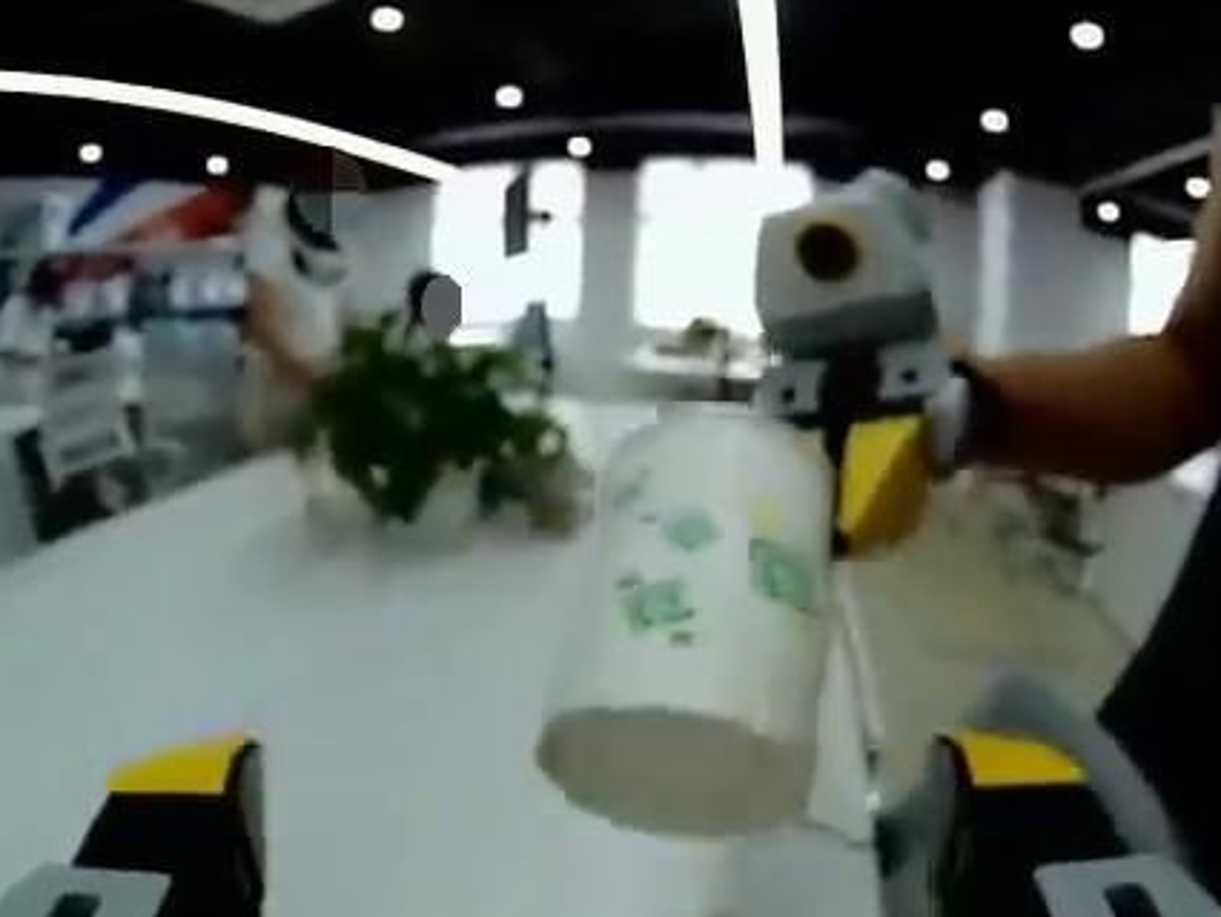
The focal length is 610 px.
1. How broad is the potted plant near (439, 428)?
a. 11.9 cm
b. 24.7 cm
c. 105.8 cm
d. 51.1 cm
b
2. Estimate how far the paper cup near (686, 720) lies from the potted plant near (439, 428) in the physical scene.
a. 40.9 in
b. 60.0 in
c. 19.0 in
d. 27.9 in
d
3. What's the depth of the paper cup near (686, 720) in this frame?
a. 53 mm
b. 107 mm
b
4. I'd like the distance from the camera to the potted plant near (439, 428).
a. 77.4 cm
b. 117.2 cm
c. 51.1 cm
a
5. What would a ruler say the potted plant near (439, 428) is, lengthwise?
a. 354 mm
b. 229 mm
a
